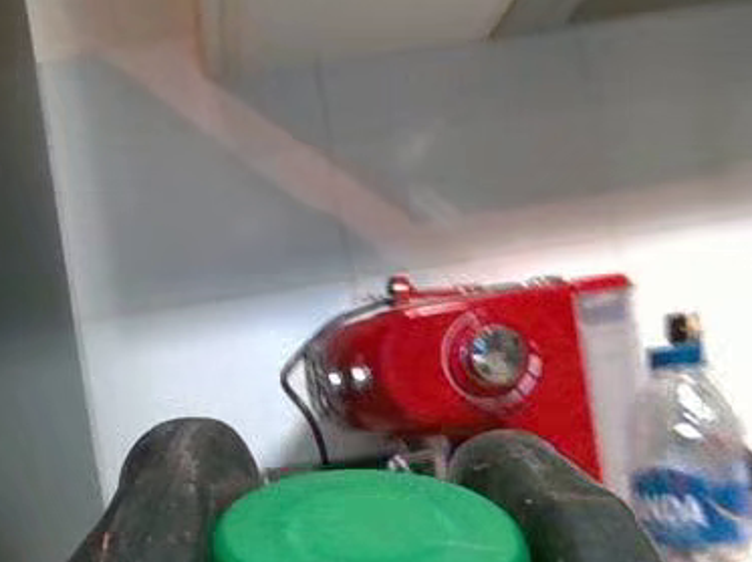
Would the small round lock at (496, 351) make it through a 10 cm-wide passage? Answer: Yes
